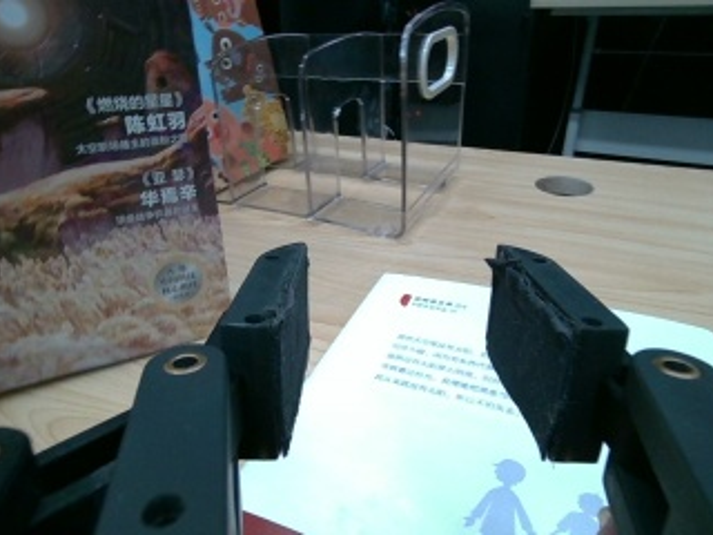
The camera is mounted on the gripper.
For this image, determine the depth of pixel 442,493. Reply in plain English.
The distance between the camera and pixel 442,493 comes out to 13.9 cm.

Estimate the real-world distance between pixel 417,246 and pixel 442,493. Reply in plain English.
The direct distance between pixel 417,246 and pixel 442,493 works out to 22.7 cm.

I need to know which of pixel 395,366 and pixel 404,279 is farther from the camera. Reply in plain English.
In terms of distance to the camera, between pixel 395,366 and pixel 404,279 the larger belongs to pixel 404,279.

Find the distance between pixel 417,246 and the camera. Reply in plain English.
The distance from the camera to pixel 417,246 is 35.0 cm.

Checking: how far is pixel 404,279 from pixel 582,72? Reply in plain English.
The straight-line distance between pixel 404,279 and pixel 582,72 is 167.4 cm.

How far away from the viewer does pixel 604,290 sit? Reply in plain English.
The camera depth at pixel 604,290 is 29.0 cm.

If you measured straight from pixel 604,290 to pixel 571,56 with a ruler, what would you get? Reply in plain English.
Measured in 3D, the distance from pixel 604,290 to pixel 571,56 is 167.3 cm.

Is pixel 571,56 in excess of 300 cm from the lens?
no

